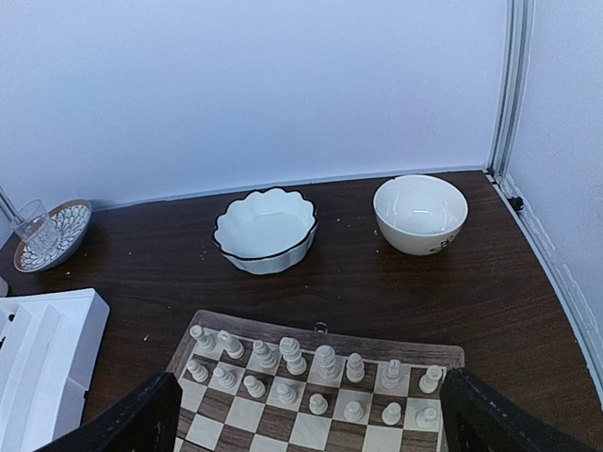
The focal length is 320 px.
<question>What's the remaining forward stroke to the square wooden chessboard at (x=222, y=419) in cm? Answer in JSON.</question>
<answer>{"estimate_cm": 9.1}</answer>
<question>need the TCP aimed at the square wooden chessboard at (x=222, y=419), camera frame up or down? Answer in JSON.</question>
<answer>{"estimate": "down"}</answer>
<question>What's the sideways correction so the jaws line up with the square wooden chessboard at (x=222, y=419) in cm? Answer in JSON. Positive means right.</question>
<answer>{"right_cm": -7.7}</answer>
<question>Is the pale chessmen at (x=233, y=346) leftwards compared to the claw? Answer in JSON.</question>
<answer>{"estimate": true}</answer>
<question>What distance along the pointing axis separates the jaws from the pale chessmen at (x=233, y=346) in cm? Answer in JSON.</question>
<answer>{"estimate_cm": 14.6}</answer>
